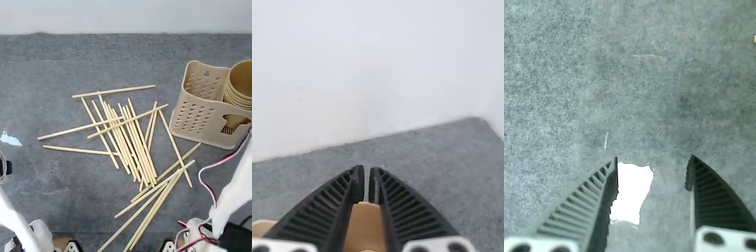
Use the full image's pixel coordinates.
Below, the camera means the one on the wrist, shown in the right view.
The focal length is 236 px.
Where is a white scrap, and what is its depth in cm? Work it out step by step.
Location: (631, 191)
Edges: (627, 222), (636, 165)
Apparent span = √((636 − 627)² + (222 − 165)²) = 58 px
Physical span ≈ 4.6 cm
Depth = focal length × physical span ÷ apparent span = 236 × 4.6 ÷ 58 = 18.7 cm
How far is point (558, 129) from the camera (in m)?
0.194
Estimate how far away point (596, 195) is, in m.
0.100
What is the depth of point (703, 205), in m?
0.091
